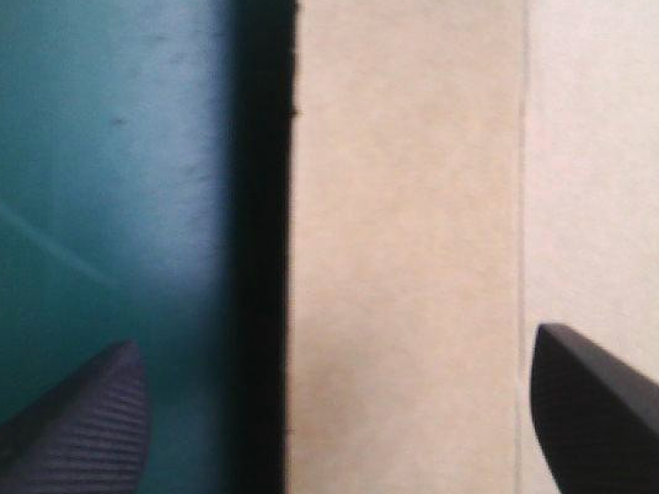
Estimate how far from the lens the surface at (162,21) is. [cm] 16.1 cm or so.
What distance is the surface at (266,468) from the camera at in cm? 18.0 cm or so.
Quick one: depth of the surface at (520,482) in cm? It's about 21.2 cm away.
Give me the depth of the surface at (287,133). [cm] About 17.4 cm.
